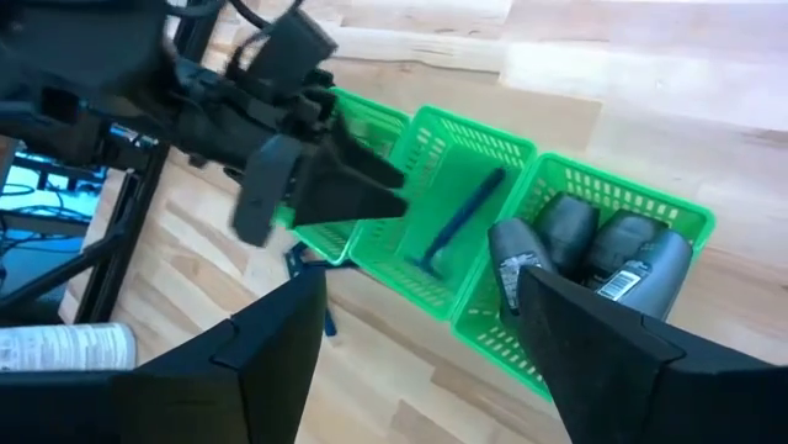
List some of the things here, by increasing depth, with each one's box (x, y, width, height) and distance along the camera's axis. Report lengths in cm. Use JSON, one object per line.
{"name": "black bottle", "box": [596, 229, 97, 92], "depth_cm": 21.9}
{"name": "black bottle", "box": [581, 210, 86, 80], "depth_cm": 26.5}
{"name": "black bottle", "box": [488, 217, 67, 111], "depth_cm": 27.0}
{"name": "black bottle", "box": [533, 192, 67, 88], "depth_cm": 28.3}
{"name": "green plastic basket", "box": [452, 154, 263, 244], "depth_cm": 31.9}
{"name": "green plastic basket", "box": [350, 106, 186, 213], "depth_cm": 38.7}
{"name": "white labeled bottle", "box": [0, 323, 137, 48], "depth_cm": 59.7}

